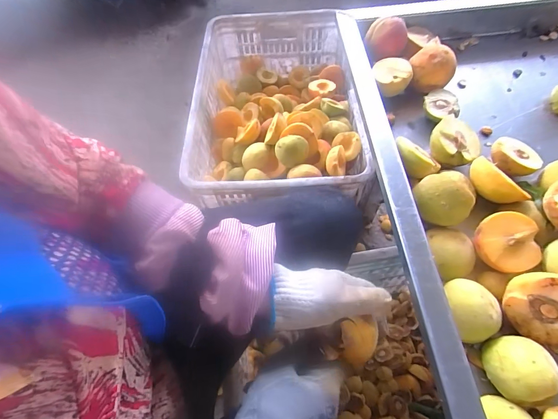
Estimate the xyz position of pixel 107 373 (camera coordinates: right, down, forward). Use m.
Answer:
(-0.097, 0.093, 0.183)

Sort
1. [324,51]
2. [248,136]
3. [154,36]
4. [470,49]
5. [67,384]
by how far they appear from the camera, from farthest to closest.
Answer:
[154,36]
[324,51]
[248,136]
[470,49]
[67,384]

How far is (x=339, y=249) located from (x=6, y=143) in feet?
0.990

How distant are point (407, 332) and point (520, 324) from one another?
363mm

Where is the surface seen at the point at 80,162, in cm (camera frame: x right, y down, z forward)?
(-15.3, -3.6, 24.8)

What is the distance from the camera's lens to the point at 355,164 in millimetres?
651

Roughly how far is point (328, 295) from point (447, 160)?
24.2cm

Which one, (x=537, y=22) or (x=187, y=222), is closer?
(x=187, y=222)

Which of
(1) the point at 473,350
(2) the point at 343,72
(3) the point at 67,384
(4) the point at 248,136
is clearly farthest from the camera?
(2) the point at 343,72

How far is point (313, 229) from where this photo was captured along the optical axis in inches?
13.74

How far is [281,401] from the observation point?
265mm

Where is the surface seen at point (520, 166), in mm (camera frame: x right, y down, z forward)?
(289, -51, 388)

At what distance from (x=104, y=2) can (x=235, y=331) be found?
1.642 metres

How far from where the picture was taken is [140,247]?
0.266m

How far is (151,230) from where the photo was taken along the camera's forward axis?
273 millimetres

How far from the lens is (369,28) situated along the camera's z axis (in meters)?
0.498

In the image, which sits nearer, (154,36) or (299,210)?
(299,210)

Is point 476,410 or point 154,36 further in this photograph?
point 154,36

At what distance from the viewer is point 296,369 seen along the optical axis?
29.0 cm

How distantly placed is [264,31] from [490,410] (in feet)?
2.920

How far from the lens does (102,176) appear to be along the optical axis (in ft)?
0.856

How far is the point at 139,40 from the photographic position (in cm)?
133.2

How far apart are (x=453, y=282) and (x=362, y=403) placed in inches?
13.49
